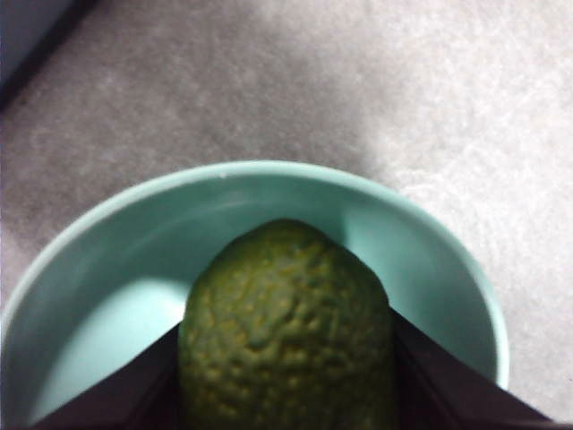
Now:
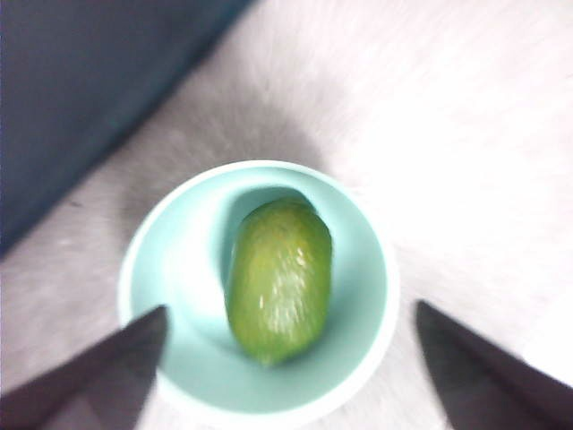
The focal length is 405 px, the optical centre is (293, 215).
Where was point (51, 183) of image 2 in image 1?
out of view
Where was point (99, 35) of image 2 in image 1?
out of view
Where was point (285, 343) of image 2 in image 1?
out of view
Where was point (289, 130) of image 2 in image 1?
[310, 73]
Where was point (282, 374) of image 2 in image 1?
out of view
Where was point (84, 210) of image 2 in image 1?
out of view
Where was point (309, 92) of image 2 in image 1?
[348, 2]
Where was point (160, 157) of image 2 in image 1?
[85, 119]
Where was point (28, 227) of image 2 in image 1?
out of view
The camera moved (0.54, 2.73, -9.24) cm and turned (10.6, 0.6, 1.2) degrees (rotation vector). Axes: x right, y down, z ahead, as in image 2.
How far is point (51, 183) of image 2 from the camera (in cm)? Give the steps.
Same point in image 1: out of view, so can't triangulate
Depth ≈ 21.5 cm
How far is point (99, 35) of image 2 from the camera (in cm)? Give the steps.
Same point in image 1: out of view, so can't triangulate
Depth ≈ 20.7 cm
